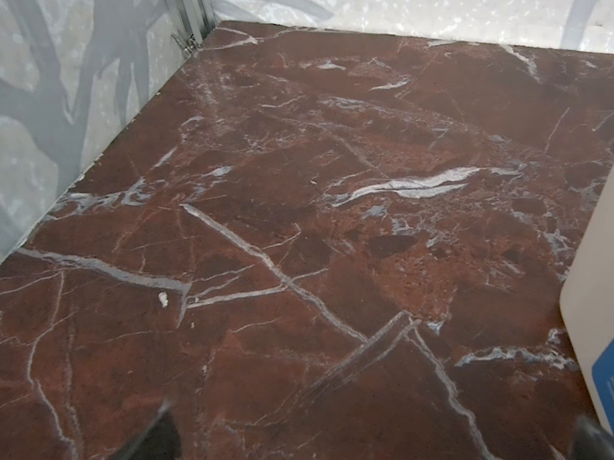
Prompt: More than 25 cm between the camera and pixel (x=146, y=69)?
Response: Yep

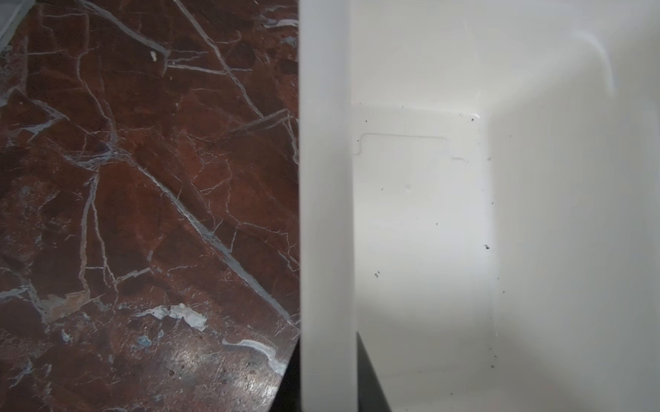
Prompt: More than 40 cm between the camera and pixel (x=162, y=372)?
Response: Nope

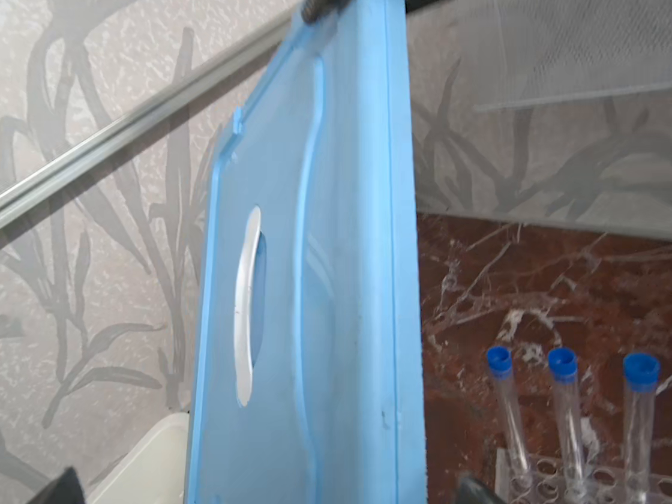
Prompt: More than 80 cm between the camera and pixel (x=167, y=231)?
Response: Nope

